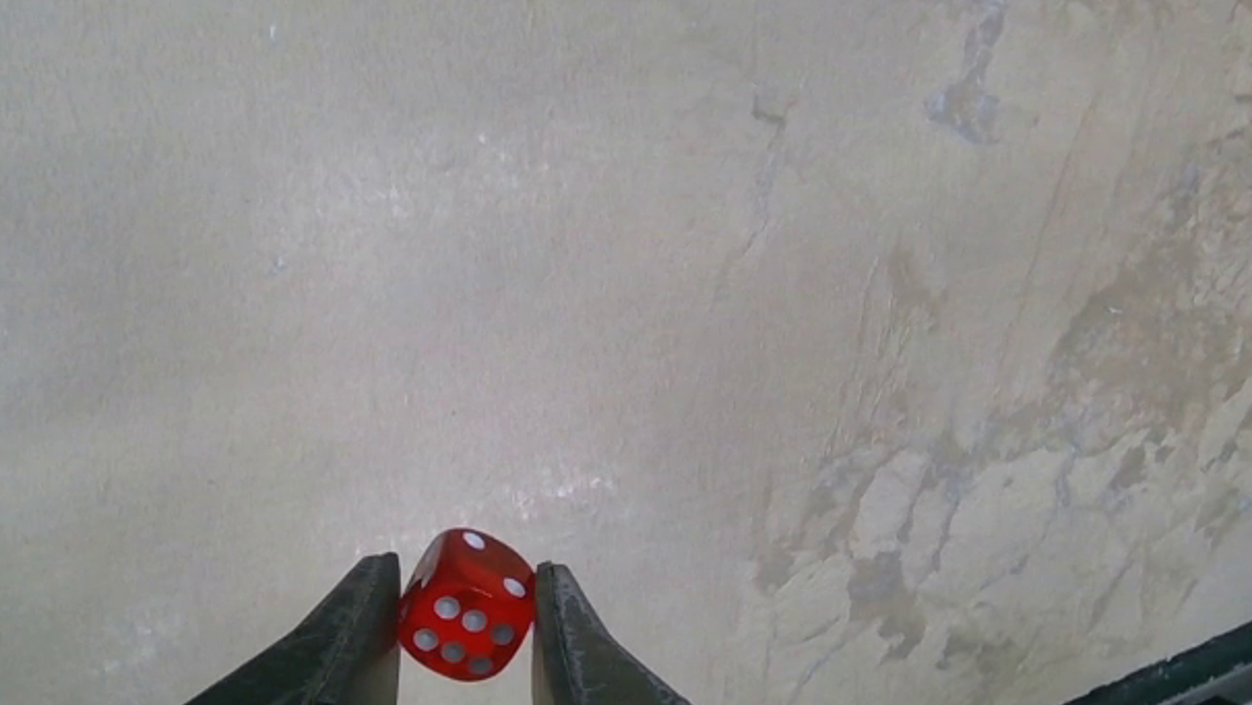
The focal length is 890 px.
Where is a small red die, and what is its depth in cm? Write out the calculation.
Position in the image: (467, 604)
Endpoints: (436, 673), (501, 542)
Apparent size = √((501 - 436)² + (673 - 542)²) = 146 px
Real size ≈ 2.4 cm
Depth = focal length × real size / apparent size = 890 × 2.4 / 146 = 14.6 cm
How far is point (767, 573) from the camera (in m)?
0.31
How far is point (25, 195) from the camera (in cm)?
21.5
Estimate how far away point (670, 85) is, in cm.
26.3
